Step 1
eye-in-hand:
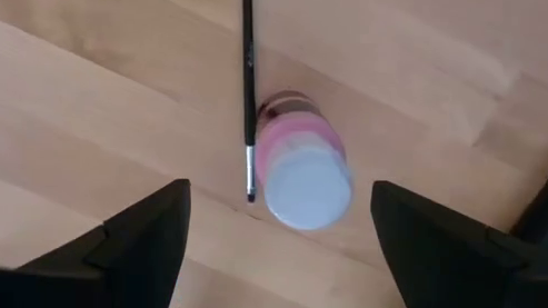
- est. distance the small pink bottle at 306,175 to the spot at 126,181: 0.14 meters
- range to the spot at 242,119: 0.20 meters
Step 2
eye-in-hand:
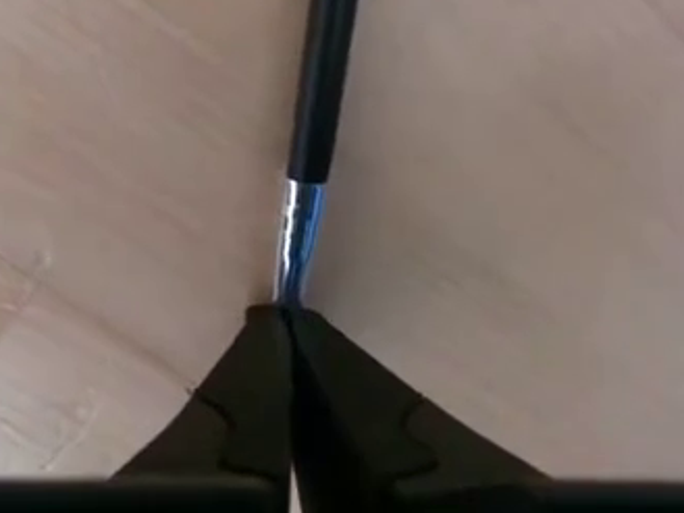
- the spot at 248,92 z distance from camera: 0.09 meters
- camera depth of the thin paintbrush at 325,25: 0.09 meters
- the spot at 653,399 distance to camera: 0.12 meters
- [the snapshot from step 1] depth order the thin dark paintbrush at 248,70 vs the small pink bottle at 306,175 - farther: the thin dark paintbrush
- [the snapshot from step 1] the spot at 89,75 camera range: 0.19 meters
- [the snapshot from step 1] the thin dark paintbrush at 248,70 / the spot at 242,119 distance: 0.03 meters
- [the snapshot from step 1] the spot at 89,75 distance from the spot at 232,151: 0.09 meters
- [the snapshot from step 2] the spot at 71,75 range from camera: 0.09 meters
